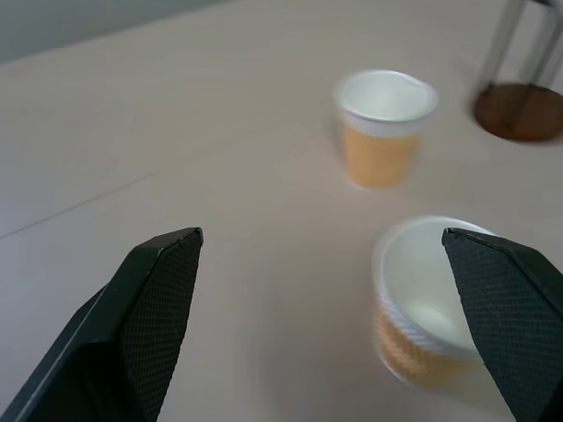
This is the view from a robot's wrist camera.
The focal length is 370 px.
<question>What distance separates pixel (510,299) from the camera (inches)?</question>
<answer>The camera is 2.9in from pixel (510,299).</answer>
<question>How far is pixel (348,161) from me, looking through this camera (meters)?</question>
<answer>0.307m.</answer>
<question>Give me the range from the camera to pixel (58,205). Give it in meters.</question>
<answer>0.327m from the camera.</answer>
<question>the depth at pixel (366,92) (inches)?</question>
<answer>11.8in, roughly.</answer>
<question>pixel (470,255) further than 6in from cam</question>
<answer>No.</answer>
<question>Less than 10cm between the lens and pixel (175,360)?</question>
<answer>Yes.</answer>
